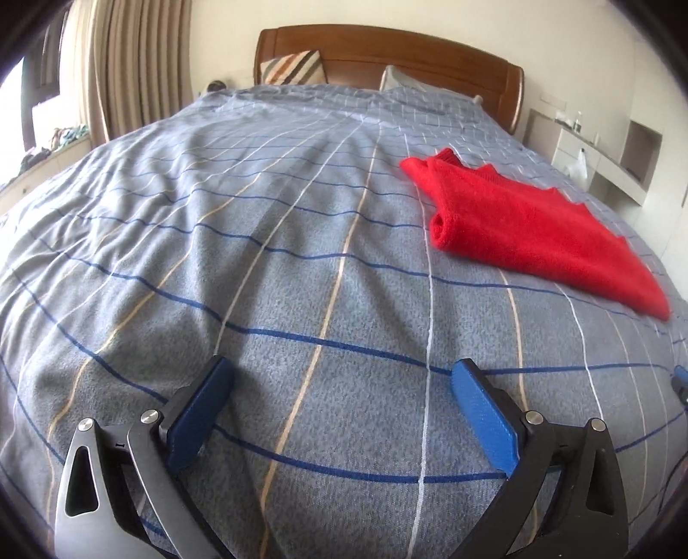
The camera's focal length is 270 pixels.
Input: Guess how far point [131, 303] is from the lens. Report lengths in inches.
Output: 4.0
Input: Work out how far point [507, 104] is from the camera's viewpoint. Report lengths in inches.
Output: 46.3
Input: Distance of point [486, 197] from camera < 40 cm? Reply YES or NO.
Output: YES
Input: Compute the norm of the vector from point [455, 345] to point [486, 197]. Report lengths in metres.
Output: 0.134
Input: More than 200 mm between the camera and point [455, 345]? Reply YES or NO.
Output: NO
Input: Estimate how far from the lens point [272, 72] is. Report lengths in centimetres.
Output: 120.7
